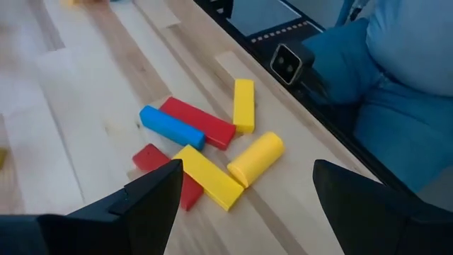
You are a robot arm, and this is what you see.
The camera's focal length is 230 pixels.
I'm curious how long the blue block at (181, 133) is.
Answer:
About 7.8 centimeters, I think.
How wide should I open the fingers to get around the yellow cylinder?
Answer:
That'd be about 2.8 centimeters.
